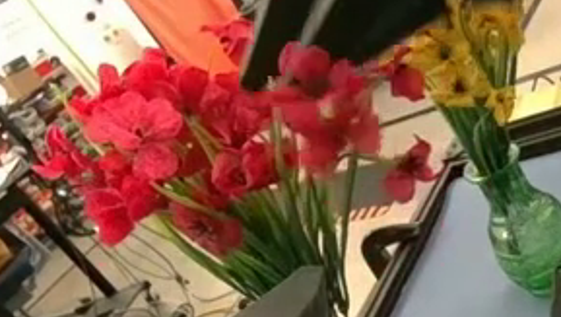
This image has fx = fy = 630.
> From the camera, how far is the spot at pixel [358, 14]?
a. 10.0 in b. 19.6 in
a.
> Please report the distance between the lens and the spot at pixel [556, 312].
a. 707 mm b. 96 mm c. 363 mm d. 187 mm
b.
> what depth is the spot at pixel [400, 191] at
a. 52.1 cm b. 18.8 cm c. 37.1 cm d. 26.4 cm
d.
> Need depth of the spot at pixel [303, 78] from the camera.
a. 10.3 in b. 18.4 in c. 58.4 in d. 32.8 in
a.
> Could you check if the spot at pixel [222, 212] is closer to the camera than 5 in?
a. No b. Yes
a.
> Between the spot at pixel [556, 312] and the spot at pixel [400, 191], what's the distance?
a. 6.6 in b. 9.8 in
a.
